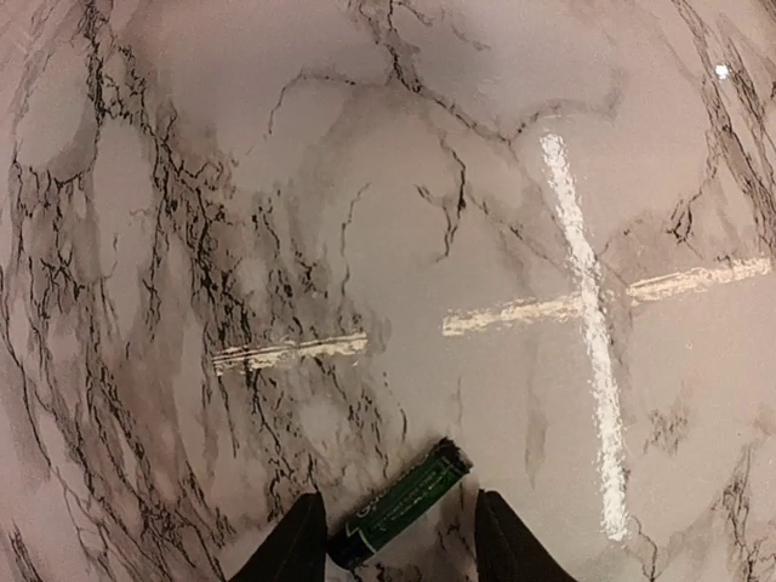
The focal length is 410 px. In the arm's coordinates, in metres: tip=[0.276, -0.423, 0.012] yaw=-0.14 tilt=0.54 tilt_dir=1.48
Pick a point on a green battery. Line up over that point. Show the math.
Green battery: at (399, 507)
Going straight down, the gripper lands at: (399, 512)
Gap right in the image ~ -0.001 m
Gap up in the image ~ 0.004 m
Image right, in the arm's axes = (cos(yaw), sin(yaw)) = (cos(-0.14), sin(-0.14)) = (0.990, -0.140)
Image up, in the arm's axes = (-sin(yaw), cos(yaw)) = (0.140, 0.990)
Move = gap right * image right + gap up * image up = -0.001 * (0.990, -0.140) + 0.004 * (0.140, 0.990) = (0.000, 0.004) m
New position = tip + move = (0.276, -0.423) + (0.000, 0.004) = (0.276, -0.419) m
Length of the move = sqrt(0.000**2 + 0.004**2) = 0.004 m
Lined up to begin with (within 0.02 m)? 0.004 < 0.02, so yes
